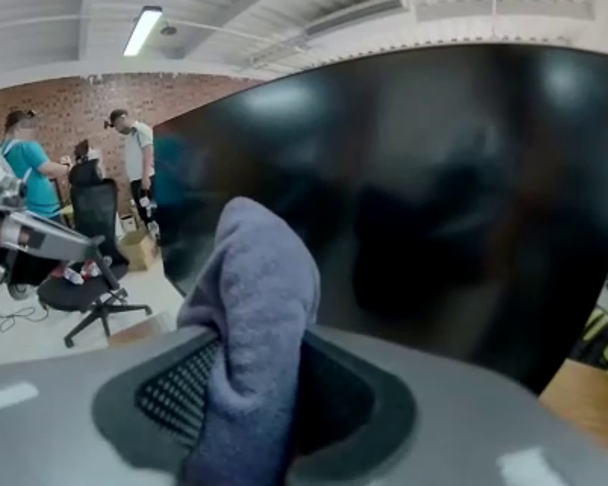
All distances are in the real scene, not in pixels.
**Point <62, 180> and point <448, 138>: distance? A rough figure will do. Write numbers in words.**
Three hundred eighty centimetres

**The dark monitor at <451, 202> and point <316, 177>: distance? A rough figure will do. Write numbers in words.**
Ten centimetres

**Point <179, 81> and point <322, 118>: distance? A rough figure will do. Write numbers in words.**
Four hundred twenty-one centimetres

**Point <62, 121> and point <330, 152>: distance? A rough figure will do. Write numbers in words.**
Three hundred eighty-five centimetres

**How far away from the viewer does the dark monitor at <451, 202> sit? A rough figure will do. Write numbers in words.**
Thirteen centimetres

**Depth reading at point <322, 118>? A rough figure will do. Write numbers in words.**
Sixteen centimetres

**Answer this for the image: point <316, 177> closer to the camera than point <448, 138>?**
No

**Depth of point <330, 152> from the viewer? A rough figure will do. Write numbers in words.**
Seventeen centimetres

